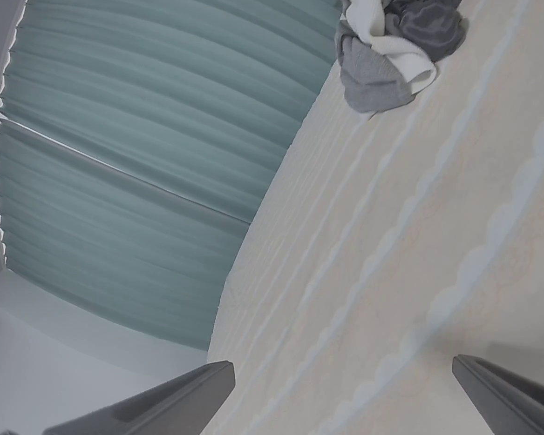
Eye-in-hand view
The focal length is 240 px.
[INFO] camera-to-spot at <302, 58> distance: 1336 millimeters.
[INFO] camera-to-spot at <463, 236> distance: 109 millimeters.
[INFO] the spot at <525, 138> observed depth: 85 millimeters.
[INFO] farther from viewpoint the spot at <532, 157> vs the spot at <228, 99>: The spot at <228, 99>.
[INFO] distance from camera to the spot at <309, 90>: 1408 millimeters.
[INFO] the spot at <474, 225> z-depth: 104 millimeters.
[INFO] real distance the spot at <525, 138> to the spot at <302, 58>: 1547 millimeters.
